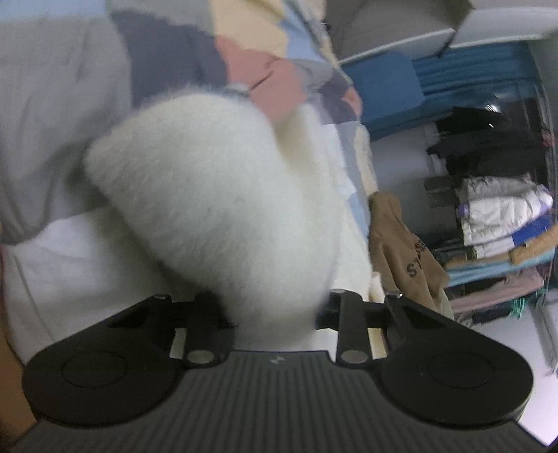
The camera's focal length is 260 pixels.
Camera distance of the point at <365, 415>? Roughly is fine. 4 cm from the camera.
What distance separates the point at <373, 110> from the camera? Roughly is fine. It's 142 cm away.
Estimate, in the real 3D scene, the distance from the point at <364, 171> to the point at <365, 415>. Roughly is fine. 86 cm or so.
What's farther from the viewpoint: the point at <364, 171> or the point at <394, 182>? The point at <394, 182> is further.
